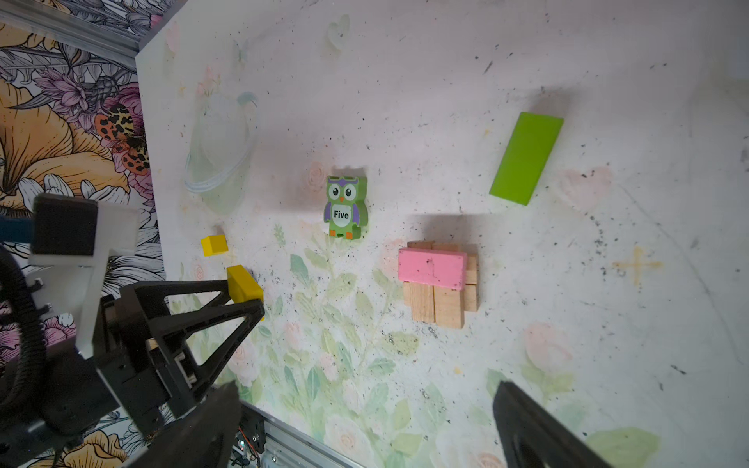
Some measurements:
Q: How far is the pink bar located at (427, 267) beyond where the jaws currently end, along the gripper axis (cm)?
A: 14.1 centimeters forward.
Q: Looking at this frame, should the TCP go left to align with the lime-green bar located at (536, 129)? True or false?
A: False.
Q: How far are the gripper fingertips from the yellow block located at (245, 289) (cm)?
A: 17.3 centimeters in a straight line.
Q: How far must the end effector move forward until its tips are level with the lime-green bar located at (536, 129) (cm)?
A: 14.7 centimeters in the pointing direction.
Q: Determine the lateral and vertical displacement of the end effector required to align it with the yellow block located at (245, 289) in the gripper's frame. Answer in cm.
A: The gripper should go 10.4 centimeters left and 4.7 centimeters down.
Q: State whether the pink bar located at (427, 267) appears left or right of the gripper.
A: Right, judging by the image.
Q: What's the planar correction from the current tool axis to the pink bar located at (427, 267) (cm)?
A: To line the gripper up with the pink bar located at (427, 267) in its own frame, it should move 5.7 centimeters right and 3.3 centimeters down.
